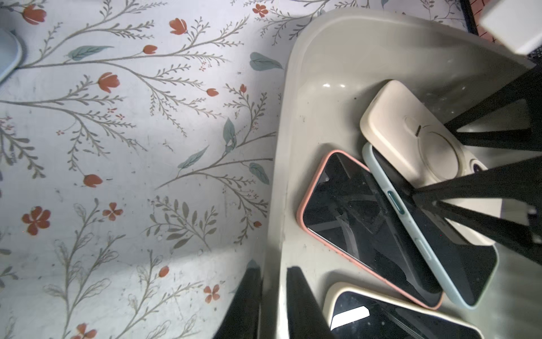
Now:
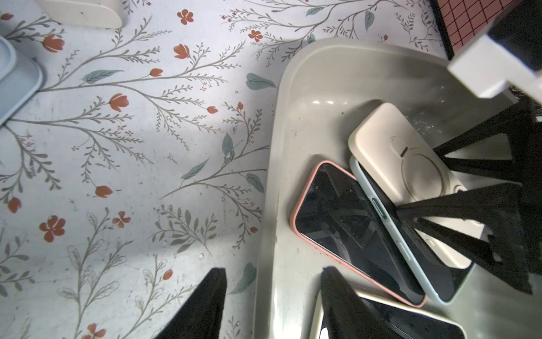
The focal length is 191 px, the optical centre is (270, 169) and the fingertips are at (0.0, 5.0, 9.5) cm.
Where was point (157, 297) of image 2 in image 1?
[153, 296]
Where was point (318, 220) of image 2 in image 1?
[327, 215]
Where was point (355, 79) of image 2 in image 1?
[370, 58]
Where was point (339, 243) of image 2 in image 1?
[349, 241]
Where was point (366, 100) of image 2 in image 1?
[379, 80]
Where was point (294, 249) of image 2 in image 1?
[301, 246]
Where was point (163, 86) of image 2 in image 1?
[158, 64]
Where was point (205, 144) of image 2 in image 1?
[204, 130]
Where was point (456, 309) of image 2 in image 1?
[473, 311]
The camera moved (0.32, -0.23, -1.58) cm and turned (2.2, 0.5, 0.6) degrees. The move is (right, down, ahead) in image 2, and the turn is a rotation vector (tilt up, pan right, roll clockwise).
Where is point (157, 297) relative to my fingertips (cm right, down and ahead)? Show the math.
Match in image 1: (153, 296)
Lens distortion: small
With the camera's turn undone = (153, 296) rotated by (-2.2, -0.5, -0.6) degrees = (149, 309)
Parallax in y = 309 - 297 = 12 px
Pixels from centre = 309 - 169 = 140 px
Depth = (focal length · move down - pixels from centre · move ahead) / parallax = (191 · (-0.23) - 140 · (-1.58)) / 12 = (-43.93 - (-221.2)) / 12 = 177.27 / 12 = 14.8 cm
Right of the camera ≈ -8.8 cm
Down from the camera ≈ 9.4 cm
From the fingertips = (right, down, depth) - fingertips = (-8.8, 9.4, 14.8) - (0.0, 5.0, 9.5) = (-8.8, 4.4, 5.3) cm
Between the fingers? no
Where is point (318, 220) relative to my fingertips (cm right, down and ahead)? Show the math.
Match in image 1: (327, 215)
Lens distortion: small
With the camera's turn undone = (327, 215) rotated by (-2.2, -0.5, -0.6) degrees = (326, 222)
Parallax in x = 326 - 318 = 8 px, too small to triangulate
Depth ≈ 17.1 cm
Right of the camera ≈ 4.2 cm
Down from the camera ≈ 4.3 cm
From the fingertips = (right, down, depth) - fingertips = (4.2, 4.3, 17.1) - (0.0, 5.0, 9.5) = (4.2, -0.7, 7.6) cm
Between the fingers? no
